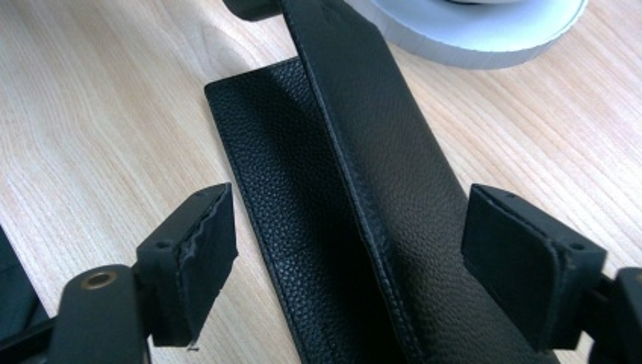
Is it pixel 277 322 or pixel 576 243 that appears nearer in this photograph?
pixel 576 243

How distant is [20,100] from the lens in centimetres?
16.1

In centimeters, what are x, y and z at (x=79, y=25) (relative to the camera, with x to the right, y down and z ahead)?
(-13.2, -8.6, 17.9)

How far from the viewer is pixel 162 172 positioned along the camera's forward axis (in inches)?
6.18

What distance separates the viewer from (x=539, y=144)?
0.18m

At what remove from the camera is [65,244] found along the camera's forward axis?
14.3 centimetres

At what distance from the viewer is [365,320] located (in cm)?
13.5

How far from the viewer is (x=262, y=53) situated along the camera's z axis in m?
0.18

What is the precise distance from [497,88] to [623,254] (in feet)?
0.35

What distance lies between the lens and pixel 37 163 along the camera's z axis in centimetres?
15.3

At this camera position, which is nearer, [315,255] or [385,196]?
[385,196]

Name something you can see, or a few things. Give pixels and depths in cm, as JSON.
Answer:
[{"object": "wallet", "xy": [364, 173], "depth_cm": 8.9}]

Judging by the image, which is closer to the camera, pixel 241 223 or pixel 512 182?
pixel 241 223

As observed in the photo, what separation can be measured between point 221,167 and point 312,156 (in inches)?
1.76

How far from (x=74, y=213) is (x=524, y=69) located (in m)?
0.26

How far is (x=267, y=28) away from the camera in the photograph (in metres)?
0.19

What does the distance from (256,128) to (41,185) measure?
0.332 ft

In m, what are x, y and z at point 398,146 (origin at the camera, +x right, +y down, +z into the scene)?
(0.028, -0.013, 0.118)
